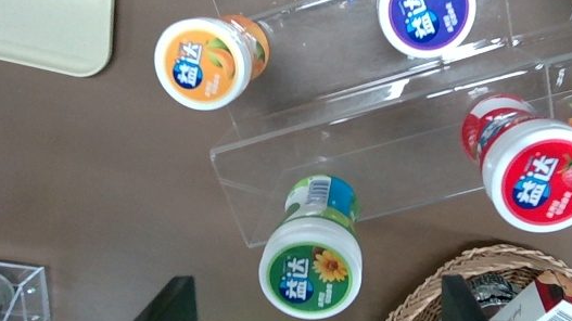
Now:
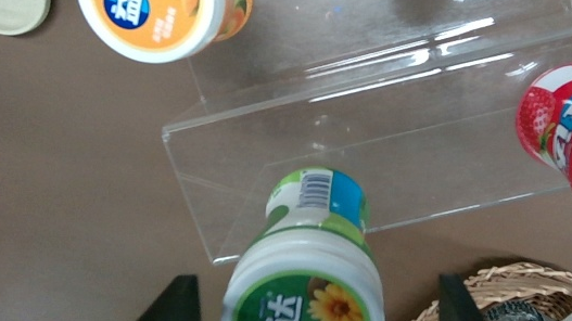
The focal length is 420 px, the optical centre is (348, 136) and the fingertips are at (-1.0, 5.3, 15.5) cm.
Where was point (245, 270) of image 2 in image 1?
[273, 243]
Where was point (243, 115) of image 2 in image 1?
[267, 139]
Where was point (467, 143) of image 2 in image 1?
[428, 153]
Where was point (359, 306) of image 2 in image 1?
[344, 264]
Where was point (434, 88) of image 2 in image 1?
[402, 115]
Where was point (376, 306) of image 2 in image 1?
[355, 264]
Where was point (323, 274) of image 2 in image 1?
[321, 245]
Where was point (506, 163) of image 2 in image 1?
[457, 167]
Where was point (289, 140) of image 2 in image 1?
[300, 154]
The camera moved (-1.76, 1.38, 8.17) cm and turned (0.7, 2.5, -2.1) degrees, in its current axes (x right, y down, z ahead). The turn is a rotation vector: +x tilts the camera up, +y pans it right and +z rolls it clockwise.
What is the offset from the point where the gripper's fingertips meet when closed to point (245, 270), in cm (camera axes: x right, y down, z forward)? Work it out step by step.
In image 1: (273, 243)
Lens distortion: small
With the camera's turn undone = (273, 243) rotated by (-0.7, -2.5, 2.1) degrees = (250, 246)
Shift in y = 246 - 270 = -24 px
Pixels from centre = 246 - 136 = 110 px
Depth = (focal length * move down - pixels from centre * move ahead) / shift = (420 * 1.38 - 110 * 8.17) / (-24) = (579.6 - 898.7) / (-24) = -319.1 / (-24) = 13.3 cm
Right of the camera = (x - centre x) * depth / focal length = (245 - 348) * 13.3 / 420 = -3.3 cm
Down from the camera = (y - centre y) * depth / focal length = (270 - 136) * 13.3 / 420 = 4.2 cm
Offset = (right, down, depth) - fingertips = (-3.3, 4.2, 13.3) - (-1.0, 5.3, 15.5) = (-2.3, -1.1, -2.2) cm
Between the fingers? maybe
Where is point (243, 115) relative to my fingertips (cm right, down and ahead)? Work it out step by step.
In image 1: (267, 139)
Lens distortion: small
With the camera's turn undone = (267, 139) rotated by (-0.7, -2.5, 2.1) degrees = (248, 141)
Shift in y = 141 - 115 = 26 px
Pixels from centre = 141 - 136 = 5 px
Depth = (focal length * move down - pixels from centre * move ahead) / shift = (420 * 1.38 - 5 * 8.17) / 26 = (579.6 - 40.85) / 26 = 538.75 / 26 = 20.7 cm
Right of the camera = (x - centre x) * depth / focal length = (243 - 348) * 20.7 / 420 = -5.2 cm
Down from the camera = (y - centre y) * depth / focal length = (115 - 136) * 20.7 / 420 = -1.0 cm
Offset = (right, down, depth) - fingertips = (-5.2, -1.0, 20.7) - (-1.0, 5.3, 15.5) = (-4.2, -6.3, 5.2) cm
Between the fingers? no
